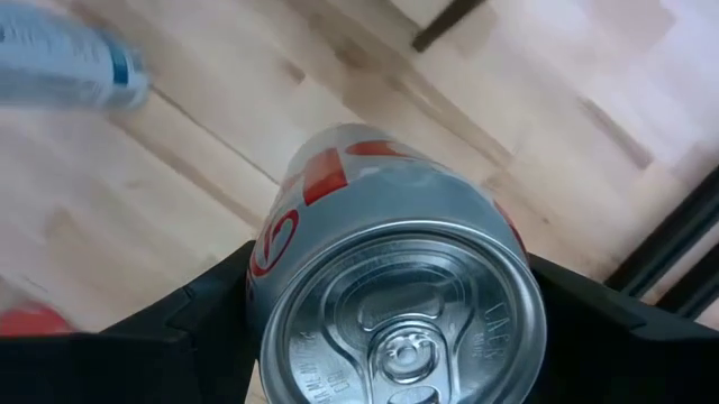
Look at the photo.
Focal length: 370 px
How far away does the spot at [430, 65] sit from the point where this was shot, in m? 0.295 m
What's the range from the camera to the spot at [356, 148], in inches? 4.0 in
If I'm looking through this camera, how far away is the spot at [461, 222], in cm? 6.5 cm
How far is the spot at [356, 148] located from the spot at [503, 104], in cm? 24.3 cm
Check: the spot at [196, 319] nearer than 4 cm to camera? nope
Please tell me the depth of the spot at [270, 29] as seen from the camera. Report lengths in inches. 11.3 in
